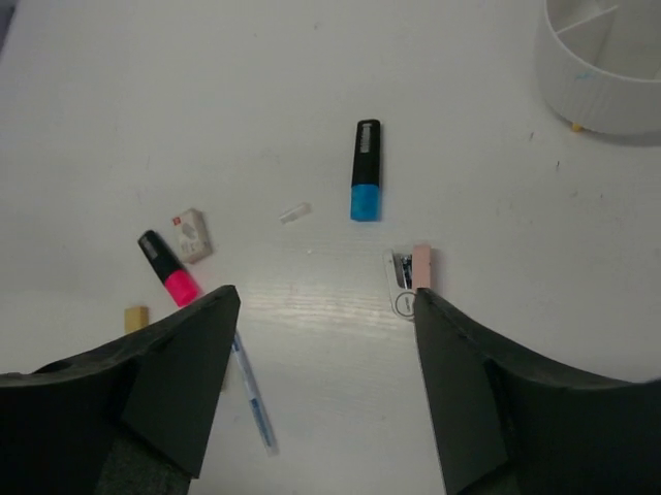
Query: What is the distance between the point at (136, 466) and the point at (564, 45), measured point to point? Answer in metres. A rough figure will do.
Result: about 0.34 m
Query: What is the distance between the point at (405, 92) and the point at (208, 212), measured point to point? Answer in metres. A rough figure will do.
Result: about 0.25 m
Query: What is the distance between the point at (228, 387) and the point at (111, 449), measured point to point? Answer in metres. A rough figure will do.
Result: about 0.35 m
